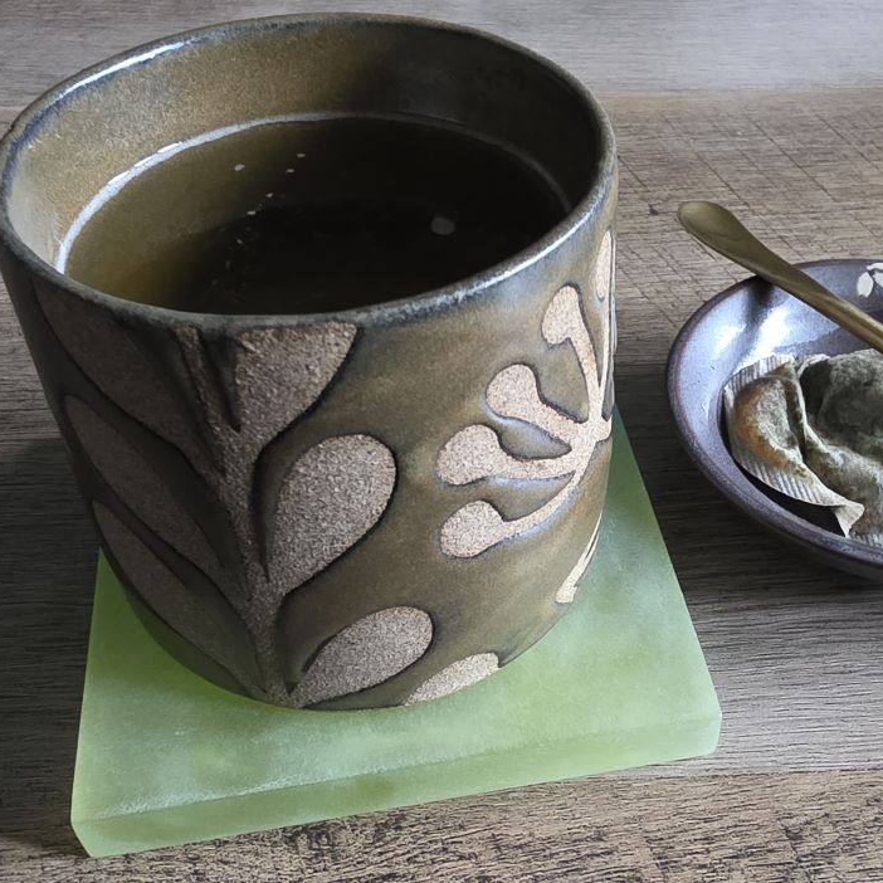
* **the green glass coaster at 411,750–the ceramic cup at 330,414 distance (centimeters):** 6.1
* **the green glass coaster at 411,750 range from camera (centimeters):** 27.1
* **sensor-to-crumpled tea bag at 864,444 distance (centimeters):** 31.6
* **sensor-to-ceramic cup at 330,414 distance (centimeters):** 23.5
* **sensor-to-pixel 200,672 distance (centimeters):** 27.7
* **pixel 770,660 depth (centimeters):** 29.6
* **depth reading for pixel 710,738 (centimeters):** 28.0
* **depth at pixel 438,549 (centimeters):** 25.5
